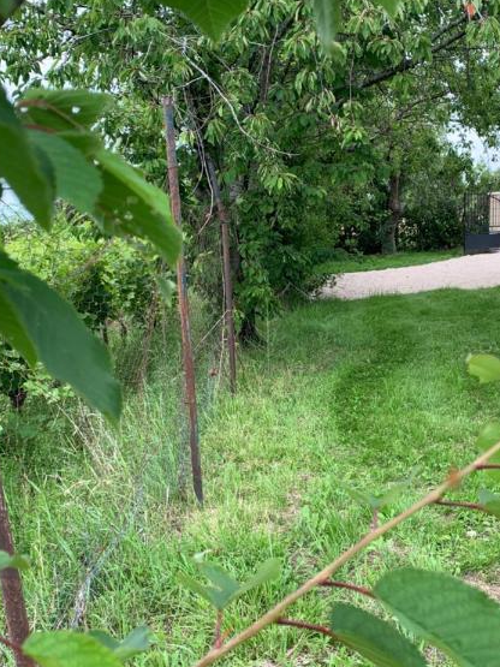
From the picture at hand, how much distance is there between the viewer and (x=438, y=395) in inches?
215

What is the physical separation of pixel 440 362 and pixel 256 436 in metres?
2.64

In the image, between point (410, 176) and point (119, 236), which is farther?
point (410, 176)

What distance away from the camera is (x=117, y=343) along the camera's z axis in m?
6.69

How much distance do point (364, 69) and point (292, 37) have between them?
1.73 m

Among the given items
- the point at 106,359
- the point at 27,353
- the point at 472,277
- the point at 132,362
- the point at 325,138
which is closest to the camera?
the point at 106,359

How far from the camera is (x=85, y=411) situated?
448 centimetres

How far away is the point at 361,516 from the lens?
3.30 meters

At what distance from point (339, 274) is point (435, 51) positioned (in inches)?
342

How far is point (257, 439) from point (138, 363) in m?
1.63

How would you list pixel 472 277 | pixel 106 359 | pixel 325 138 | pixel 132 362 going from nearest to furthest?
pixel 106 359 < pixel 132 362 < pixel 325 138 < pixel 472 277

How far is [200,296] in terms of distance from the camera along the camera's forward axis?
7390mm

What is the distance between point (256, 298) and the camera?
691 cm

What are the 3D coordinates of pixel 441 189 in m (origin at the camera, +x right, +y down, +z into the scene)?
(5.70, -4.28, 22.10)

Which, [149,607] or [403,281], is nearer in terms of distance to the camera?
[149,607]

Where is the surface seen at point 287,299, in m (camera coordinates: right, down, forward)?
(0.56, -0.49, 11.04)

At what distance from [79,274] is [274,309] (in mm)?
2561

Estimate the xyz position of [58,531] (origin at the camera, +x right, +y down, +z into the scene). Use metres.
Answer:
(-0.77, 0.80, 3.04)

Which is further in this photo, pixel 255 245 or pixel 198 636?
pixel 255 245

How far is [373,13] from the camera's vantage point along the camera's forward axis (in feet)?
17.2

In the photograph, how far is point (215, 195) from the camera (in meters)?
5.82

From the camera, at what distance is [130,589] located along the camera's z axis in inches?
107

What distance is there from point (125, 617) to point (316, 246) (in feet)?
24.4
